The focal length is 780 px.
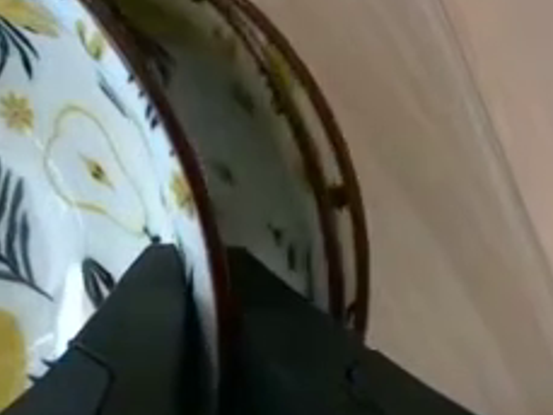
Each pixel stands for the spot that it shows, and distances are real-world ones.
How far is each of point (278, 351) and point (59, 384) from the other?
22 millimetres

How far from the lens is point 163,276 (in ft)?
0.31

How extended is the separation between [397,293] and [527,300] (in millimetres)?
48

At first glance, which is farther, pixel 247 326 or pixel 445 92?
pixel 445 92

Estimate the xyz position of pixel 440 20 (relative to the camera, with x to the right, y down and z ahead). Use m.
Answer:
(0.062, -0.073, 0.314)

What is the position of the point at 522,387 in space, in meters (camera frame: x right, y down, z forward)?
(0.092, 0.069, 0.327)

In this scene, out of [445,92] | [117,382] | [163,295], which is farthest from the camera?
[445,92]

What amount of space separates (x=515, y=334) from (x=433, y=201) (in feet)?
0.19

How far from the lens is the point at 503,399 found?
329 millimetres

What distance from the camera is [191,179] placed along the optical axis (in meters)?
0.09

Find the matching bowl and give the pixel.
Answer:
(288, 160)

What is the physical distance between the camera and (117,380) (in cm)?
6.7

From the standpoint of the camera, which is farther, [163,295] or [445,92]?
[445,92]

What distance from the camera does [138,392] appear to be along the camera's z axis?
6.5cm

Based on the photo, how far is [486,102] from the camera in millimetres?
315

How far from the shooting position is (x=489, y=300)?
1.066 feet

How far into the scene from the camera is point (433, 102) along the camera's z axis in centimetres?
31.8

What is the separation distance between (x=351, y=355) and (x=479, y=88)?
10.06 inches
